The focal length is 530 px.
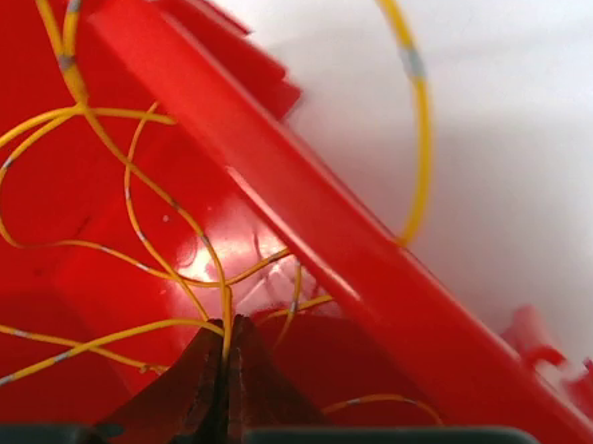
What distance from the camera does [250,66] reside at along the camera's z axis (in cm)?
13.0

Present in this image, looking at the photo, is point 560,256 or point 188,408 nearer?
point 188,408

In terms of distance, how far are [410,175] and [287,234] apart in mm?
75

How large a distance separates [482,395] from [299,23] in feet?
0.398

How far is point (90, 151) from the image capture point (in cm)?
15.3

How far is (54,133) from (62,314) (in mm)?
69

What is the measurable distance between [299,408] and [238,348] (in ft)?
0.111

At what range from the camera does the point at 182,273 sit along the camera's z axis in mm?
170

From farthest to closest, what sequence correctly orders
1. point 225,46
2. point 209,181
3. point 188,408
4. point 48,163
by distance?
point 209,181, point 48,163, point 225,46, point 188,408

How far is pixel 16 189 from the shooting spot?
0.145 m

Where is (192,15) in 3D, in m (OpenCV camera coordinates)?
(-0.020, -0.040, 0.105)

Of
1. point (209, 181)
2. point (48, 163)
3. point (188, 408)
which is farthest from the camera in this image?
point (209, 181)

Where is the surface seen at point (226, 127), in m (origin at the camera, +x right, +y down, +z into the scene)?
(-0.011, -0.015, 0.083)

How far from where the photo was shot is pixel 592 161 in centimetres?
13.0

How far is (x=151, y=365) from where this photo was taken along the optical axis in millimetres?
166

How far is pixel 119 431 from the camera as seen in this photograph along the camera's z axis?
68mm

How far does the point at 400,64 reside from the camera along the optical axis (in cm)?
14.7

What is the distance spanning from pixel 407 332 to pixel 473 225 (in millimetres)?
72

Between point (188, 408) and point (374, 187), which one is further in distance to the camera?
point (374, 187)

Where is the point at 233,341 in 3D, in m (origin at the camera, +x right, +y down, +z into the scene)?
(-0.014, 0.027, 0.118)

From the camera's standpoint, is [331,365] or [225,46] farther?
[331,365]

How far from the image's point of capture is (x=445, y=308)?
75 mm

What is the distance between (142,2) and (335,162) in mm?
78
